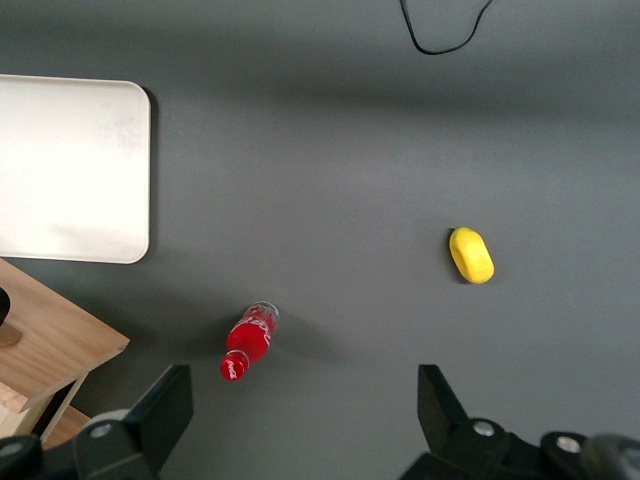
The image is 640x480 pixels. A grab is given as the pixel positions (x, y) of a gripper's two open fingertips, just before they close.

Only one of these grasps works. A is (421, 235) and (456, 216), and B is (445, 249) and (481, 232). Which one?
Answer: B

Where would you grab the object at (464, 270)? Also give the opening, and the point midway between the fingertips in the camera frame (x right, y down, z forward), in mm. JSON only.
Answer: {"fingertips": [[442, 253], [493, 254]], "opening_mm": 76, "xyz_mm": [212, 20, 568]}

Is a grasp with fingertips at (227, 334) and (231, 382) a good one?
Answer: Yes

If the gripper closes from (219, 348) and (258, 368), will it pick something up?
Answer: Yes

